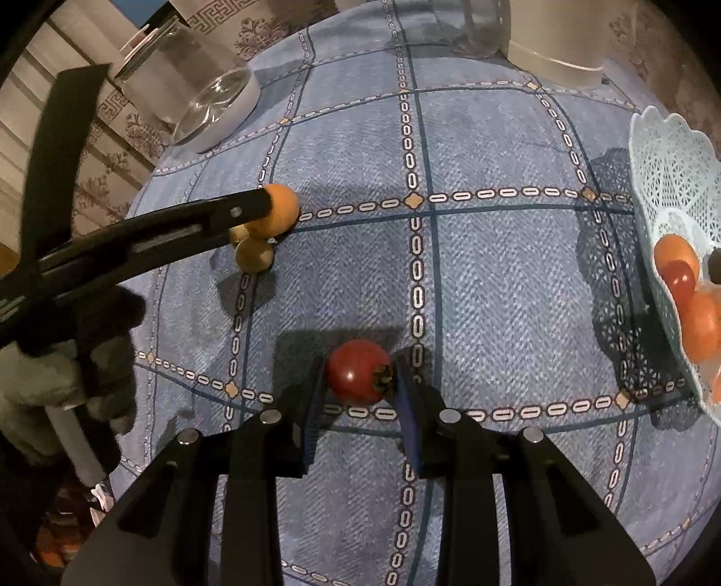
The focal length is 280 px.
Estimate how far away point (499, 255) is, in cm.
14.2
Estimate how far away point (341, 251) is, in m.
0.18
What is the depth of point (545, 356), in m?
0.12
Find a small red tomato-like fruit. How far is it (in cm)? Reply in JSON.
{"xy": [359, 367], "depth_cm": 10.8}
